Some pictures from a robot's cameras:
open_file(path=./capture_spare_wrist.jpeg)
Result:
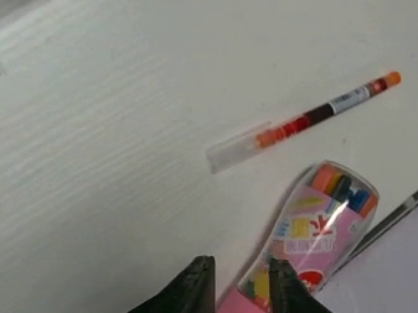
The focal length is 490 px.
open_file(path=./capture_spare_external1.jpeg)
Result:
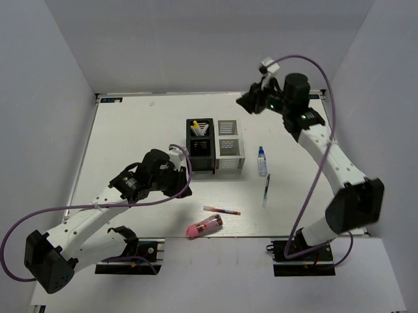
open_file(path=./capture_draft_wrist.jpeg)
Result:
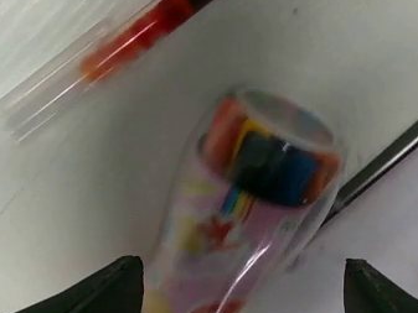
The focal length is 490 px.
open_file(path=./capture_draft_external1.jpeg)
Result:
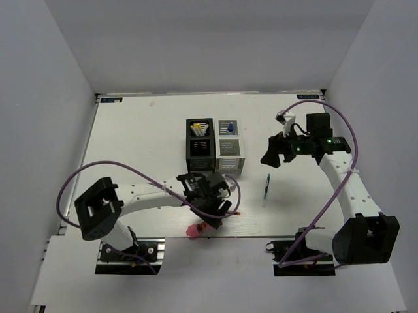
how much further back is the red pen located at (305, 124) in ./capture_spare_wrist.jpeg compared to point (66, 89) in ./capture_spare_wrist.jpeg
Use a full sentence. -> Measured from the camera, the red pen located at (305, 124) in ./capture_spare_wrist.jpeg sits behind point (66, 89) in ./capture_spare_wrist.jpeg by 43 mm.
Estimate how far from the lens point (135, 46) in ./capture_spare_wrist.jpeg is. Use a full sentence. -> The distance between the lens and point (135, 46) in ./capture_spare_wrist.jpeg is 261 mm.
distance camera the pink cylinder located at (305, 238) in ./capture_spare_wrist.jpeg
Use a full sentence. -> The distance from the camera to the pink cylinder located at (305, 238) in ./capture_spare_wrist.jpeg is 264 mm.
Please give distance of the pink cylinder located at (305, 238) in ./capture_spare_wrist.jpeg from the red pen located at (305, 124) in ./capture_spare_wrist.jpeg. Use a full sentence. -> As the crow flies, the pink cylinder located at (305, 238) in ./capture_spare_wrist.jpeg to the red pen located at (305, 124) in ./capture_spare_wrist.jpeg is 71 mm.
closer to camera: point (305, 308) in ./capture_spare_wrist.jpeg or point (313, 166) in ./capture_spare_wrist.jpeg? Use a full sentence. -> Between point (305, 308) in ./capture_spare_wrist.jpeg and point (313, 166) in ./capture_spare_wrist.jpeg, the one more in the foreground is point (305, 308) in ./capture_spare_wrist.jpeg.
